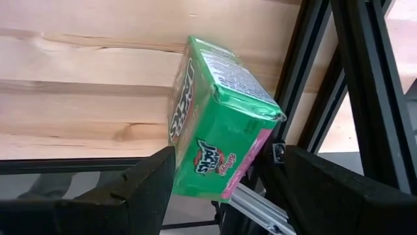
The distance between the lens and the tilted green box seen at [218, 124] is eleven centimetres.
